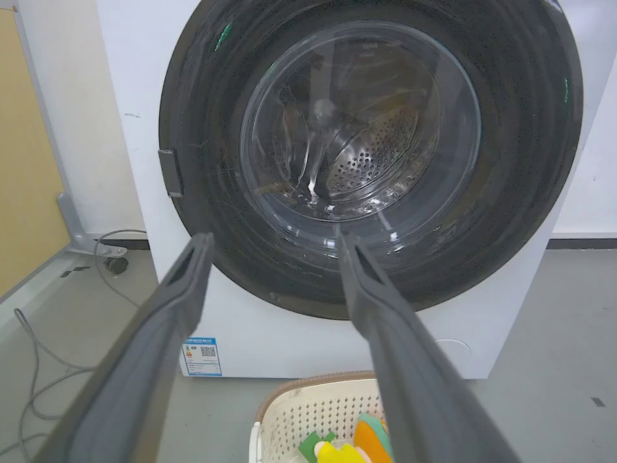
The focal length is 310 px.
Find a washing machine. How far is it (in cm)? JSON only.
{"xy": [376, 119], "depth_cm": 43.4}
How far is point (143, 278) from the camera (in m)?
0.999
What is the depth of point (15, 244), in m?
0.846
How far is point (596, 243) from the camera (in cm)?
101.6
